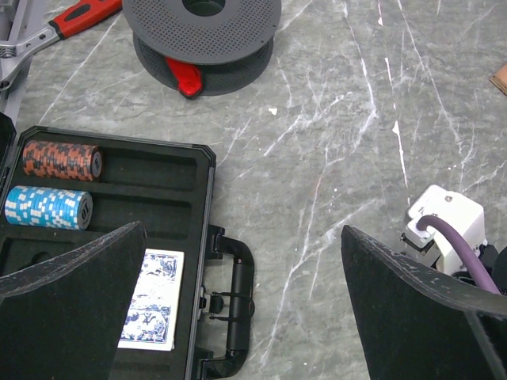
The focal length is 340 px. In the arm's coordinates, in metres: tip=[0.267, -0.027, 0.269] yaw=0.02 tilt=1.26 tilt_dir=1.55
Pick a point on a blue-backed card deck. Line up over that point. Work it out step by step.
Blue-backed card deck: pixel (148, 332)
Going straight down, the gripper lands at: (218, 287)
Offset right in the picture: about -0.063 m
Offset up in the picture: about -0.047 m
Picture right, in the arm's axes = (cos(yaw), sin(yaw)) = (cos(0.02), sin(0.02)) = (1.000, 0.020)
Picture up, in the arm's axes = (-sin(yaw), cos(yaw)) = (-0.020, 1.000)
Move = offset right * picture right + offset up * picture up = -0.063 * (1.000, 0.020) + (-0.047) * (-0.020, 1.000) = (-0.062, -0.048) m
New position = tip + move = (0.267, -0.027) + (-0.062, -0.048) = (0.205, -0.075) m
Length of the move = sqrt((-0.062)^2 + (-0.048)^2) = 0.078 m
Lined up to begin with (within 0.02 m)? 0.078 >= 0.02, so no
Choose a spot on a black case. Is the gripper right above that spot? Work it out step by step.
Black case: pixel (152, 189)
Going straight down, the gripper lands at: (218, 287)
Offset right in the picture: about -0.076 m
Offset up in the picture: about 0.093 m
Picture right, in the arm's axes = (cos(yaw), sin(yaw)) = (cos(0.02), sin(0.02)) = (1.000, 0.020)
Picture up, in the arm's axes = (-sin(yaw), cos(yaw)) = (-0.020, 1.000)
Move = offset right * picture right + offset up * picture up = -0.076 * (1.000, 0.020) + 0.093 * (-0.020, 1.000) = (-0.078, 0.091) m
New position = tip + move = (0.267, -0.027) + (-0.078, 0.091) = (0.189, 0.064) m
Length of the move = sqrt((-0.078)^2 + 0.091^2) = 0.120 m
Lined up (within 0.02 m)? 0.120 >= 0.02, so no
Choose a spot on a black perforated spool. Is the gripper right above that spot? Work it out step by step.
Black perforated spool: pixel (215, 37)
Going straight down, the gripper lands at: (218, 287)
Offset right in the picture: about -0.021 m
Offset up in the picture: about 0.285 m
Picture right, in the arm's axes = (cos(yaw), sin(yaw)) = (cos(0.02), sin(0.02)) = (1.000, 0.020)
Picture up, in the arm's axes = (-sin(yaw), cos(yaw)) = (-0.020, 1.000)
Move = offset right * picture right + offset up * picture up = -0.021 * (1.000, 0.020) + 0.285 * (-0.020, 1.000) = (-0.027, 0.285) m
New position = tip + move = (0.267, -0.027) + (-0.027, 0.285) = (0.240, 0.258) m
Length of the move = sqrt((-0.027)^2 + 0.285^2) = 0.286 m
Lined up (within 0.02 m)? 0.286 >= 0.02, so no
